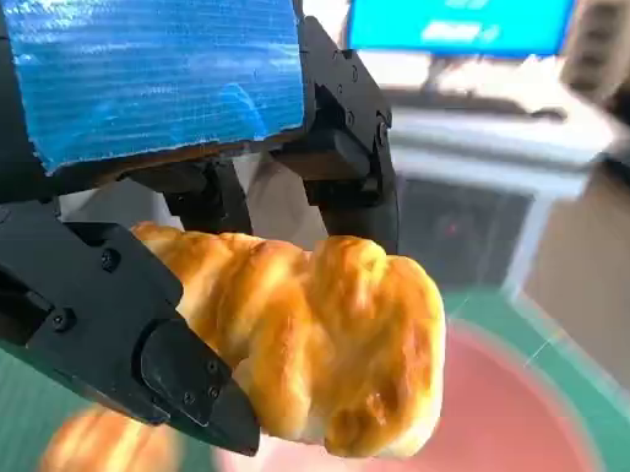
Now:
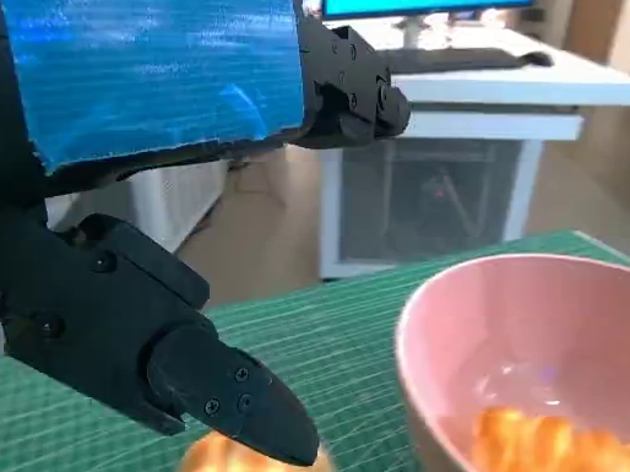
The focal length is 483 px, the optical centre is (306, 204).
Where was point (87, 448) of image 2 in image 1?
out of view
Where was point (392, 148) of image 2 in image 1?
[404, 183]
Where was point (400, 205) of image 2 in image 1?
[405, 236]
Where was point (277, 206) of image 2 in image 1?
[295, 218]
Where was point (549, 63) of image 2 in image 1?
[565, 119]
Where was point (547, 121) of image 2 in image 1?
[550, 177]
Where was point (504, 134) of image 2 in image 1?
[506, 183]
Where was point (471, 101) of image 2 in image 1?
[475, 147]
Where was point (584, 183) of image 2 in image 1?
[612, 239]
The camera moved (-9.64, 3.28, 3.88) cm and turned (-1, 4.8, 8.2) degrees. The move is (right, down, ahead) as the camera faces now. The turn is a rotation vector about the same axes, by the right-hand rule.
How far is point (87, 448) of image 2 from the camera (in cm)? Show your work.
In image 1: out of view, so can't triangulate
Estimated depth: about 27.9 cm
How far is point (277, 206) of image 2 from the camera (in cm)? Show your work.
In image 1: (295, 218)
Lens distortion: small
Without the rotation = (295, 218) rotated by (1, -4.8, -8.2) degrees = (256, 214)
Shift in x = 256 - 277 = -21 px
Pixels from centre = 256 - 306 = -50 px
Depth = (focal length * move right - pixels from centre * move ahead) / shift = (483 * (-9.64) - (-50) * 3.88) / (-21) = (-4656.12 - (-194)) / (-21) = -4462.12 / (-21) = 212.5 cm
